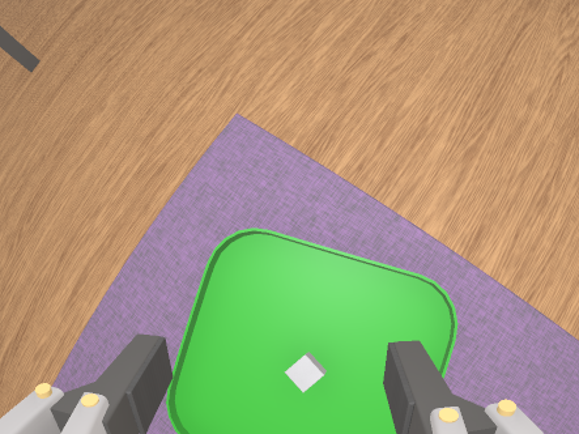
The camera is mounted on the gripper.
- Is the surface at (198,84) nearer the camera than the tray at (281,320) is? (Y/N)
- N
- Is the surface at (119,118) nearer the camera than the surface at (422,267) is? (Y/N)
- N
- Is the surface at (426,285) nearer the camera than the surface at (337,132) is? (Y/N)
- Y
